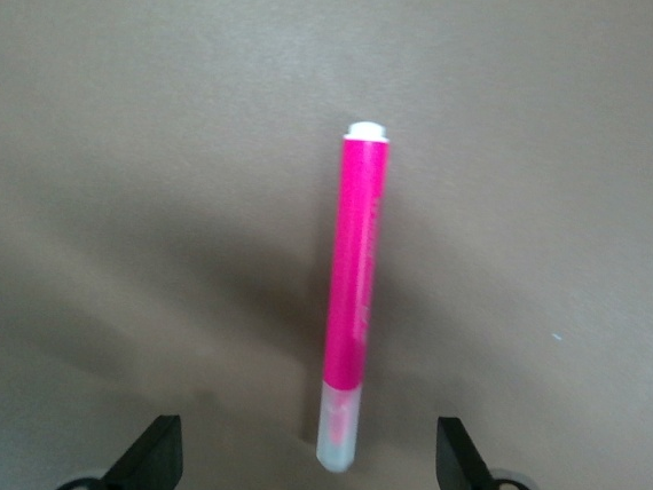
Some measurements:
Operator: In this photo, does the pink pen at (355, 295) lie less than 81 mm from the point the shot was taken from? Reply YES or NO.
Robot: NO
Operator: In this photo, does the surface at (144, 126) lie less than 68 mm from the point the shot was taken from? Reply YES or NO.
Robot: NO
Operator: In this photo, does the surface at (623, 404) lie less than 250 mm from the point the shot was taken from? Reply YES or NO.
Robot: YES
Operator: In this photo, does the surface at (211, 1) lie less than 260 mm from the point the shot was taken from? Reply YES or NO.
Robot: YES
